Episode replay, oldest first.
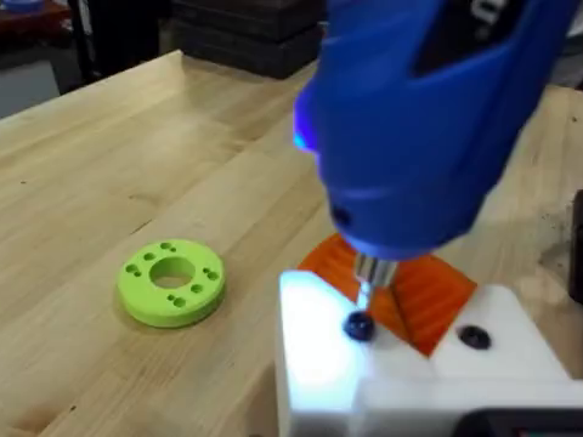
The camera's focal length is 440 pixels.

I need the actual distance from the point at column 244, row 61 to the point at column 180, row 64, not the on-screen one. 12.0 centimetres
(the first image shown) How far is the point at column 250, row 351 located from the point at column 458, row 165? 26.3 centimetres
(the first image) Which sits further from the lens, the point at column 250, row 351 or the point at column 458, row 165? the point at column 250, row 351
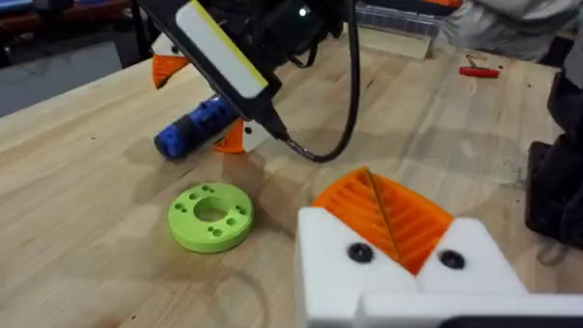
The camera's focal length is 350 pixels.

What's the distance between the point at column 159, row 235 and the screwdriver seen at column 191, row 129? 16.0 centimetres
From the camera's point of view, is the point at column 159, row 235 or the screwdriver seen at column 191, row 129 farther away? the screwdriver seen at column 191, row 129
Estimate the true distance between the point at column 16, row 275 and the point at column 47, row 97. 133.1 centimetres
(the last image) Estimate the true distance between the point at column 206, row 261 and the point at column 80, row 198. 17.9 centimetres
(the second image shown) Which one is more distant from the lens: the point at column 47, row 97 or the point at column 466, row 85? the point at column 47, row 97
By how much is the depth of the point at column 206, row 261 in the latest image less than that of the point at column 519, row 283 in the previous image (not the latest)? 8.7 centimetres
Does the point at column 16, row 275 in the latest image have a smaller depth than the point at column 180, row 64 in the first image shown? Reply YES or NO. YES
